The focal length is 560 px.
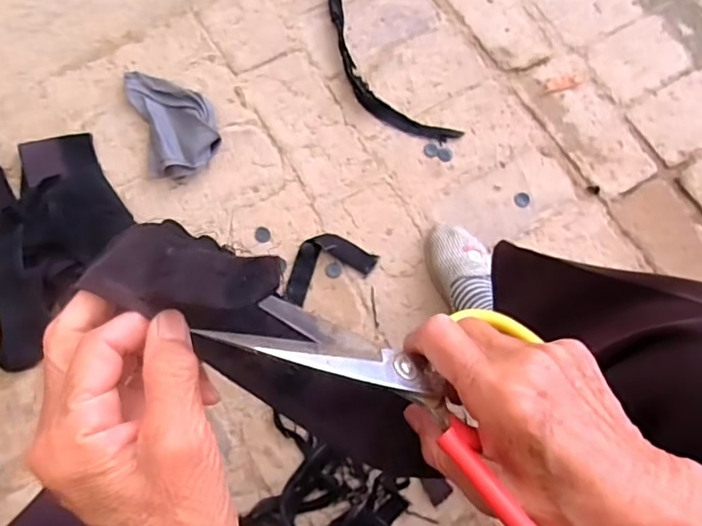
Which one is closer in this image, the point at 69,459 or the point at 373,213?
the point at 69,459

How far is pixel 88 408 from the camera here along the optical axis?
0.210 meters

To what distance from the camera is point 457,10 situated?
89.1 cm

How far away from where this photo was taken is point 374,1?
2.904ft

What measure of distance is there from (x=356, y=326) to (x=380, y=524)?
0.245m

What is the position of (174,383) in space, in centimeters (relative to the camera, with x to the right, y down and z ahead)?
(-7.0, 4.7, 21.9)

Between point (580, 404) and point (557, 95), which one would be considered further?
point (557, 95)

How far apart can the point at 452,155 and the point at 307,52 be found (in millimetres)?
273

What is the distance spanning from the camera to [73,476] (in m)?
0.199

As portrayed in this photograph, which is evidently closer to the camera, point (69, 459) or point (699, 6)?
point (69, 459)

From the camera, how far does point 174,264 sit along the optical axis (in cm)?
24.2

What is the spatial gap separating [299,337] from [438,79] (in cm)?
70.6

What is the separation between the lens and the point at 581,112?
0.861 meters

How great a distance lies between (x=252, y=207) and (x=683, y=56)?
720mm

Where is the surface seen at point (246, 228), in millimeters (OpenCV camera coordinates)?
(-147, -49, 776)

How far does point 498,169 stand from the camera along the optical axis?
0.832m

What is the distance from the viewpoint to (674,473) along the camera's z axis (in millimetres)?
254

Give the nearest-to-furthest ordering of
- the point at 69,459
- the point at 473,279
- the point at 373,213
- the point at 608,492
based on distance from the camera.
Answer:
the point at 69,459 → the point at 608,492 → the point at 473,279 → the point at 373,213

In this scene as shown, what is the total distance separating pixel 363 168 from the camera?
811mm

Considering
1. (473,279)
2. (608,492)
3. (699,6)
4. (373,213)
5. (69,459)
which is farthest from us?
(699,6)

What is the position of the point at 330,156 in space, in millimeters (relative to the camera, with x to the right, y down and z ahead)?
(-31, -155, 811)

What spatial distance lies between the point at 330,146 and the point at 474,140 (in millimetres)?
215
